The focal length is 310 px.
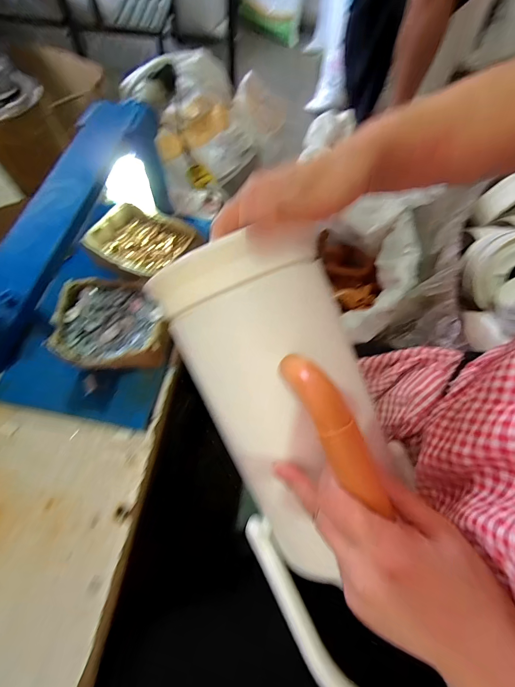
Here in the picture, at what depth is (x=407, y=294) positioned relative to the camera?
691 millimetres

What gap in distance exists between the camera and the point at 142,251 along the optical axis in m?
0.456

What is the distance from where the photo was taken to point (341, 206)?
23.9 cm

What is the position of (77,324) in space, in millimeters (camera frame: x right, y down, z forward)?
(-230, -24, 400)

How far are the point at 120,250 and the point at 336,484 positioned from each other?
41.8 cm

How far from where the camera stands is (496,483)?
0.741 feet

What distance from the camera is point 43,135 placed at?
17.75 inches

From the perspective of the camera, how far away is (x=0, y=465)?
365mm

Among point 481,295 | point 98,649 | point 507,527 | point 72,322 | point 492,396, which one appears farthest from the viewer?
point 481,295

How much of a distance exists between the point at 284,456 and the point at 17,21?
2.710 m

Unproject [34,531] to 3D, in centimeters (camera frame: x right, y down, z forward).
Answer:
(-24.1, 20.2, 33.8)

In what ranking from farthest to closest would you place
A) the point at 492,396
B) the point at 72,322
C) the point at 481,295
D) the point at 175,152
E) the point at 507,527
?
the point at 175,152 > the point at 481,295 > the point at 72,322 > the point at 492,396 > the point at 507,527

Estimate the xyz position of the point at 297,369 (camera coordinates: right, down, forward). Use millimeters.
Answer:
(29, 19, 228)

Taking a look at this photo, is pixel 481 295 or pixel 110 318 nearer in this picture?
pixel 110 318

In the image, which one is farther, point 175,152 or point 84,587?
point 175,152

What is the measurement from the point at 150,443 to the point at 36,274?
0.221m

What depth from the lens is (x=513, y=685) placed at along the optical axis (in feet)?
0.547

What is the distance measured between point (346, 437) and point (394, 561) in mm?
71

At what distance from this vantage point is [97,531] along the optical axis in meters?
0.338

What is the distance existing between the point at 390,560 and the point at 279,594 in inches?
7.50

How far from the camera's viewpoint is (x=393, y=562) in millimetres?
180

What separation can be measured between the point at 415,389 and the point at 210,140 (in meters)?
0.991

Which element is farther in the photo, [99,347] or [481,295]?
[481,295]
